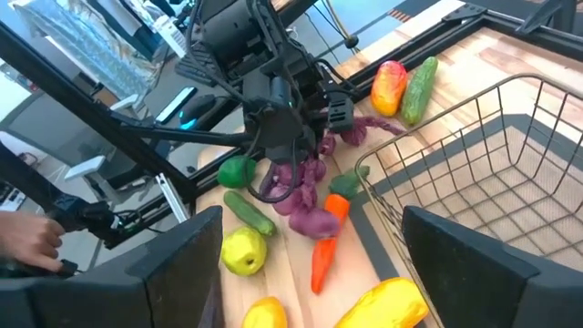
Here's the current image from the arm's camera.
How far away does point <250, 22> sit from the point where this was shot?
Its depth is about 32.6 cm.
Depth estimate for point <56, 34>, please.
Looks like 348.4 cm.
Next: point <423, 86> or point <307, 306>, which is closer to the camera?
It looks like point <307, 306> is nearer.
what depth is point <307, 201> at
About 44.5 cm from the camera.
